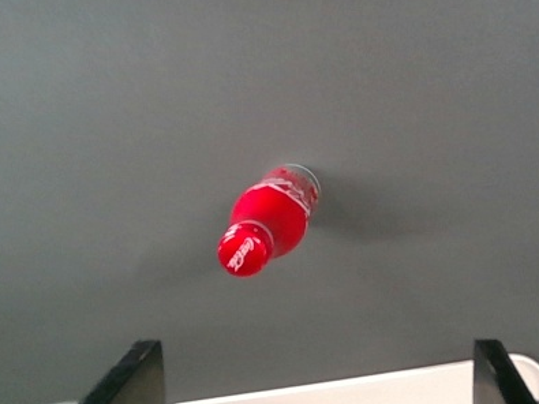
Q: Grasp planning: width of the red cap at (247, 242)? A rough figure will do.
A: 31 mm
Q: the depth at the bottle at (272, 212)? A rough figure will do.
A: 337 mm
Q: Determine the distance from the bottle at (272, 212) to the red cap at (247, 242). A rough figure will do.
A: 41 mm
